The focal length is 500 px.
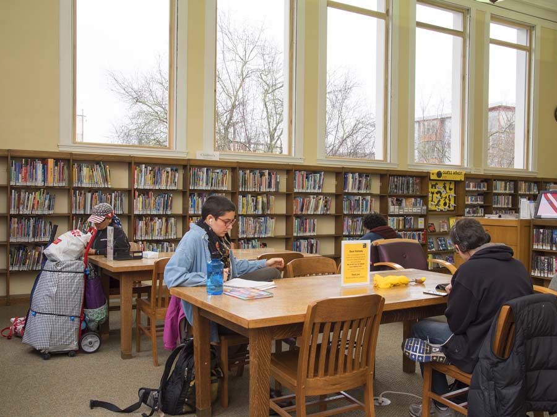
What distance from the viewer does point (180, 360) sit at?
9.53 feet

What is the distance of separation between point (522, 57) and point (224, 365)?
34.7ft

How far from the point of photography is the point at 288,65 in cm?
816

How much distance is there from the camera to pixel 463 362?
2460 mm

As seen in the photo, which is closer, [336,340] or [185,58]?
[336,340]

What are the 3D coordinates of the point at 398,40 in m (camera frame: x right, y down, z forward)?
(2.20, -3.09, 9.13)

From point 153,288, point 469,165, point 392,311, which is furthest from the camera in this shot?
point 469,165

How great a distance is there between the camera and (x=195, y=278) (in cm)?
289

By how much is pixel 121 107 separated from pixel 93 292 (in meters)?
3.57

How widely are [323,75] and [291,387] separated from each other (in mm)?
6824

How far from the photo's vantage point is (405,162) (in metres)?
9.24

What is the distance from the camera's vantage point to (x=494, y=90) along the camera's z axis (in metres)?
10.6

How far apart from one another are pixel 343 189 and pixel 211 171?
92.8 inches

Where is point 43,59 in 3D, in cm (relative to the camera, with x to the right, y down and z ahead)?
(-300, -191, 636)

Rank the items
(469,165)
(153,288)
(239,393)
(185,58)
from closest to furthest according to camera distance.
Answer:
(239,393)
(153,288)
(185,58)
(469,165)

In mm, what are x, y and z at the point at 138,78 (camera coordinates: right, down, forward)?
(-2007, -1878, 7155)

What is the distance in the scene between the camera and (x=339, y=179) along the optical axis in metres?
8.35

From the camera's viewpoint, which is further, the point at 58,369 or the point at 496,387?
the point at 58,369

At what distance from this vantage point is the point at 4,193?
615 centimetres

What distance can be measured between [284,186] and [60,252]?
172 inches

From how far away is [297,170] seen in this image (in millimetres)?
7972

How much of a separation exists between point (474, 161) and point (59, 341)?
863cm
